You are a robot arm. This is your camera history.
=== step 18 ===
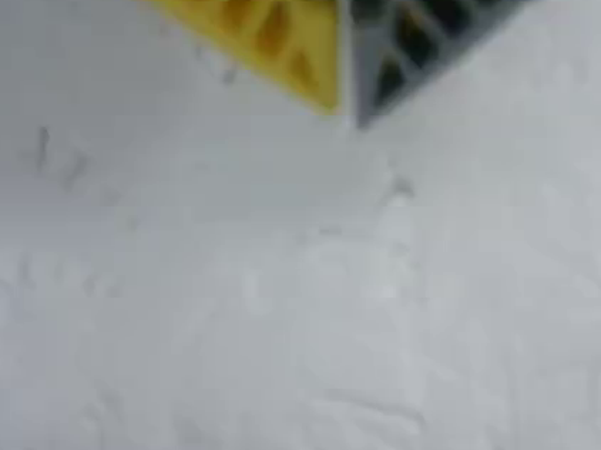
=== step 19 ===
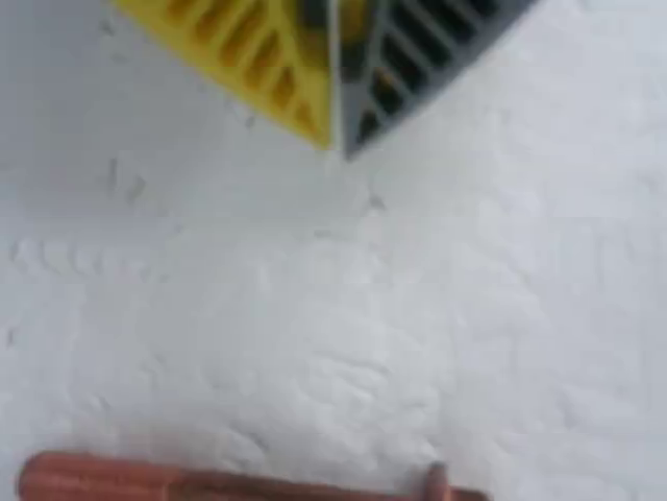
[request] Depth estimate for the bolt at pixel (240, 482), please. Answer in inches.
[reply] 5.3 inches from the camera.
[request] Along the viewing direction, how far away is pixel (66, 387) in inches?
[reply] Pixel (66, 387) sits about 5.7 inches away.
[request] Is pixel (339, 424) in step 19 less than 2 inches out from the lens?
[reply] No.
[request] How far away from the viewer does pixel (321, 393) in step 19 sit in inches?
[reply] I'd say 5.8 inches.
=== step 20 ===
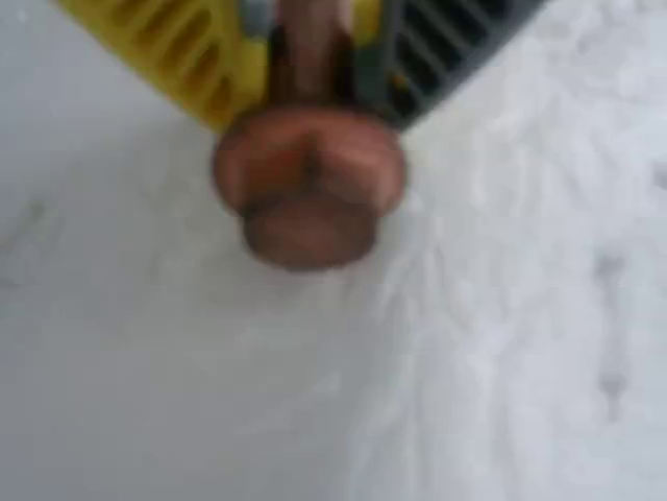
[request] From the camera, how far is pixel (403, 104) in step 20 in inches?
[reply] 3.7 inches or so.
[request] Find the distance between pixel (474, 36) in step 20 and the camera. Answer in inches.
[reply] Pixel (474, 36) in step 20 sits about 2.8 inches away.
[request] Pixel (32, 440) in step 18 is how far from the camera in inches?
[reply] Close to 5.9 inches.
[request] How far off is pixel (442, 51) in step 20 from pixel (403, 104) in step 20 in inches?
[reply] It comes to 0.7 inches.
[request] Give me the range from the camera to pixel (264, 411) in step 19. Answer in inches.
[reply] Its depth is about 5.7 inches.
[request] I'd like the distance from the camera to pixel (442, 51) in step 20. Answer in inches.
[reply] About 3.0 inches.
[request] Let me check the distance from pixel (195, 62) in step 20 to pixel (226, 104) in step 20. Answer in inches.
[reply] roughly 0.4 inches
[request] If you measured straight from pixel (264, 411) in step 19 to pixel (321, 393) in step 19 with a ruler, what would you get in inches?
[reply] About 0.7 inches, straight-line.
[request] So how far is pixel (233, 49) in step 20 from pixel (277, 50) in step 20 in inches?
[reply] ~0.3 inches
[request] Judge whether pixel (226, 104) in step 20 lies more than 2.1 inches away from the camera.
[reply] Yes.
